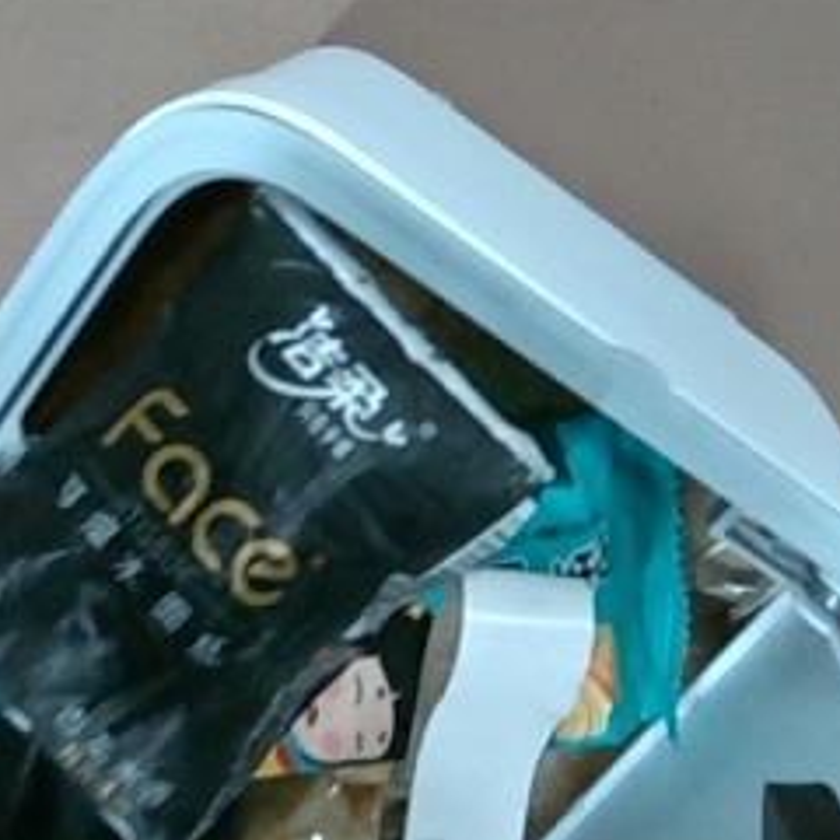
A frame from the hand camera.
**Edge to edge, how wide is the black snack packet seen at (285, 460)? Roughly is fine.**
Roughly 5 cm.

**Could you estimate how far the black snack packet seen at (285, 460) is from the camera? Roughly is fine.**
Roughly 19 cm.

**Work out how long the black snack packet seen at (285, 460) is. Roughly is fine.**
Roughly 8 cm.

